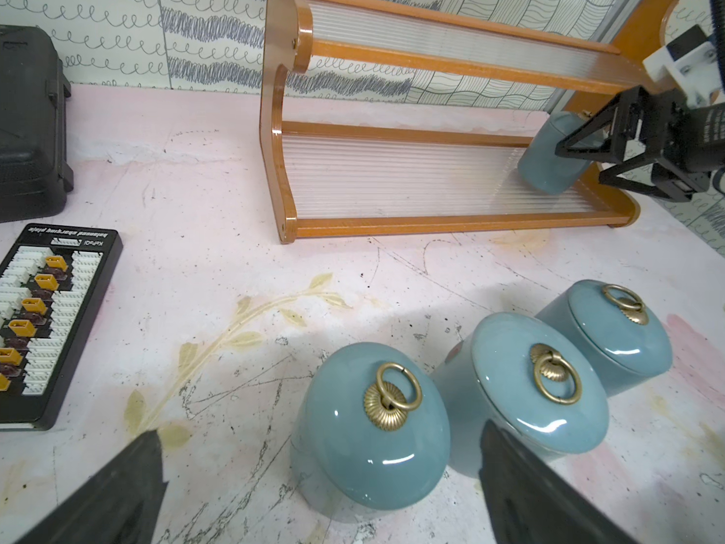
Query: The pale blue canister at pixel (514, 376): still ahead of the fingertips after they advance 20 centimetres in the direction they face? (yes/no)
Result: no
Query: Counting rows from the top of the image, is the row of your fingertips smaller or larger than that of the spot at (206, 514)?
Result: The row number is smaller for the fingertips.
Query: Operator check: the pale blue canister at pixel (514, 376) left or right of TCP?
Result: Should be right.
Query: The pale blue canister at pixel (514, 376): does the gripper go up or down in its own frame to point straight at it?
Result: Shift down.
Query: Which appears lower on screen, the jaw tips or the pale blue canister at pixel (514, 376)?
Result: The jaw tips are lower in the frame.
